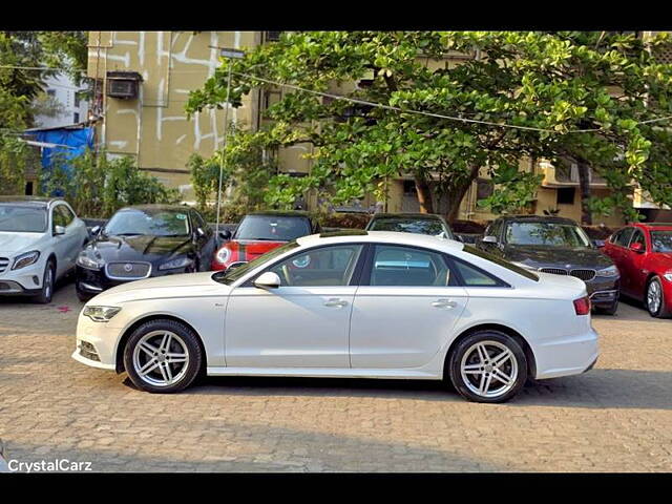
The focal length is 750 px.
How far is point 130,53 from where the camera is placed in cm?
2734

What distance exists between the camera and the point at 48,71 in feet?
108

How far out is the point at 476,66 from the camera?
18281 millimetres

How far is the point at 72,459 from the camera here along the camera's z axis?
504 centimetres

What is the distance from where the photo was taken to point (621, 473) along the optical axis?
5152 mm

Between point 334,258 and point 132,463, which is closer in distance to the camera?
point 132,463

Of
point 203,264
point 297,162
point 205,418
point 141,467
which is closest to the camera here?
point 141,467

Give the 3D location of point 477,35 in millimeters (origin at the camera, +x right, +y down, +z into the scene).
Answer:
(3026, -4645, 16016)

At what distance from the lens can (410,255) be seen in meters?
6.93

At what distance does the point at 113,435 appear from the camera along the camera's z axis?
5570mm

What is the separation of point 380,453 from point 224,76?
46.0ft

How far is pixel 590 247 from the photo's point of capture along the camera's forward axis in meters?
13.3

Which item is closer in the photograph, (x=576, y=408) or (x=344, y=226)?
(x=576, y=408)

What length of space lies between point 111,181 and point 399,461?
1581 cm

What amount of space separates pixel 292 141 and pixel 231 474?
15.1 metres

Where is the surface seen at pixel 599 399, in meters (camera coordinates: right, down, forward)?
(2.50, 1.40, 7.10)

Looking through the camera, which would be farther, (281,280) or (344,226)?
(344,226)

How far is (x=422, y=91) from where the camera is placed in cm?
1609

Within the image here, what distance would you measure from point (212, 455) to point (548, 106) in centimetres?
1280

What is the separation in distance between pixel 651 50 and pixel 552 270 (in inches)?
356

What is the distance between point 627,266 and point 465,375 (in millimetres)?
8446

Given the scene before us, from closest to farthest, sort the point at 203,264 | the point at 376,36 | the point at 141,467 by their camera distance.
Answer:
the point at 141,467 → the point at 203,264 → the point at 376,36

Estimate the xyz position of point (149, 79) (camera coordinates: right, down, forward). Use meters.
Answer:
(-6.82, -6.32, 27.34)
